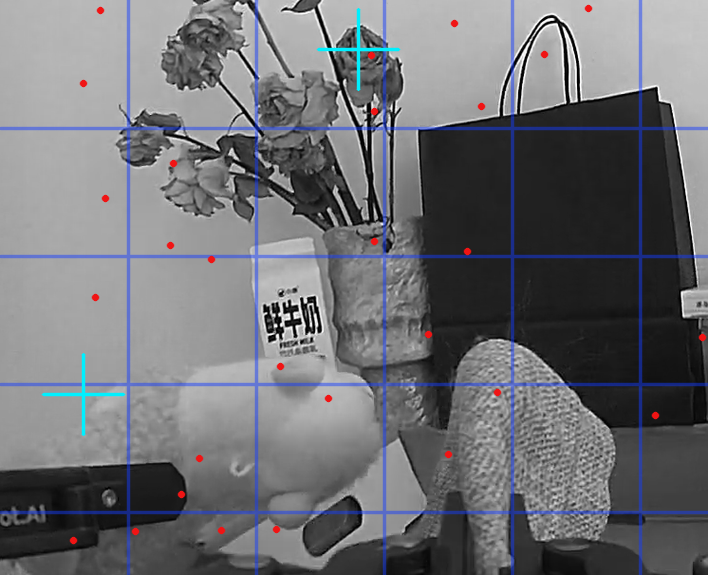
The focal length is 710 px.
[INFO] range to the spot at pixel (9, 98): 130.5 centimetres
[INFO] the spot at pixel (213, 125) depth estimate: 98.0 centimetres
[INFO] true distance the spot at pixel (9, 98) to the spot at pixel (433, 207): 105.6 centimetres
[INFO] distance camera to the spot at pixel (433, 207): 69.3 centimetres
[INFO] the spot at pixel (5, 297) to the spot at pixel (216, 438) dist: 135.4 centimetres
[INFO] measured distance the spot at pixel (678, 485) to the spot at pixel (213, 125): 78.5 centimetres
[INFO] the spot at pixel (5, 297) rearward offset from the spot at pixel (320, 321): 64.4 centimetres
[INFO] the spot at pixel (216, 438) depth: 21.7 centimetres
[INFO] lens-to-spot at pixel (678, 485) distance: 42.6 centimetres
